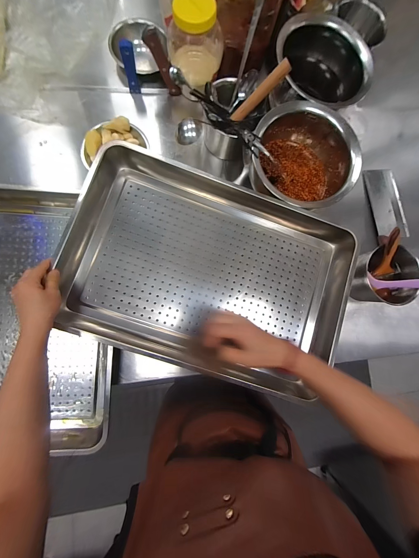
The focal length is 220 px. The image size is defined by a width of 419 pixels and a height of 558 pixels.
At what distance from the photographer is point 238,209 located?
511mm

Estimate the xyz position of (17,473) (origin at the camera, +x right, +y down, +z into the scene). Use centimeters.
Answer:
(-24.3, 24.7, 27.6)

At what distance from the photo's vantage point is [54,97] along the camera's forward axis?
61.5 cm

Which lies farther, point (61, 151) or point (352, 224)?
point (352, 224)

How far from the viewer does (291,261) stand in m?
0.512

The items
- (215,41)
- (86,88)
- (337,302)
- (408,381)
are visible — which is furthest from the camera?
(408,381)

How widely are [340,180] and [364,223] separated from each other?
212 mm

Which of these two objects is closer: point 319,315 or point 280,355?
point 280,355

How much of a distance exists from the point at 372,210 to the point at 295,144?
312mm

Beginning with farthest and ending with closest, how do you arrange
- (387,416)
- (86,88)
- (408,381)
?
(408,381) > (86,88) > (387,416)

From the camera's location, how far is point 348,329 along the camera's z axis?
61.7 centimetres

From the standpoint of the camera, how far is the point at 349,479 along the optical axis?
117.3cm

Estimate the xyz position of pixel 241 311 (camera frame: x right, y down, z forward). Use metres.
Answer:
(0.071, 0.073, 0.492)

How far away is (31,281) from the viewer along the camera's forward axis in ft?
1.188

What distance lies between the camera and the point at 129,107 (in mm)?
678

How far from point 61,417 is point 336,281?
70.1 cm

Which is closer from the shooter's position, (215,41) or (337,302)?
(337,302)

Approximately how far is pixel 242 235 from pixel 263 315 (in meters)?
0.191

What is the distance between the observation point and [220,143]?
0.601 meters

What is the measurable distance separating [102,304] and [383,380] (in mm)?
2074

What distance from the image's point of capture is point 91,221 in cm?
45.9

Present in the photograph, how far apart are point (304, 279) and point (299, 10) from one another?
2.117 feet

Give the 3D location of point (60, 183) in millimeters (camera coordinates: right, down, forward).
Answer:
(-391, -250, 571)
